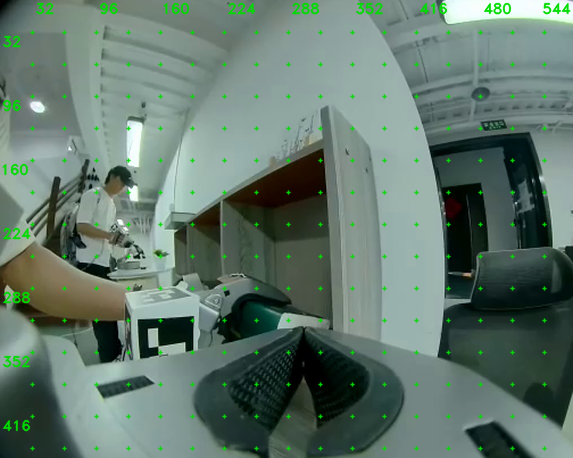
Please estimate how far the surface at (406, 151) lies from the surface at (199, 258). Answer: about 662 millimeters
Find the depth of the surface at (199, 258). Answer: about 589 millimeters
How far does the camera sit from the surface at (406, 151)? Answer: about 228 millimeters
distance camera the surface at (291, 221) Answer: about 389 millimeters
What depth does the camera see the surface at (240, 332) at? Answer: about 215 millimeters
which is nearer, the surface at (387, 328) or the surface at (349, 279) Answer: the surface at (349, 279)
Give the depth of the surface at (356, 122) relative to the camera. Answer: about 294 millimeters
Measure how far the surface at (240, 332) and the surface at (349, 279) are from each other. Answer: about 170 millimeters
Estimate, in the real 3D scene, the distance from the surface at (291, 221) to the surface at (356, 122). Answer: about 245 millimeters
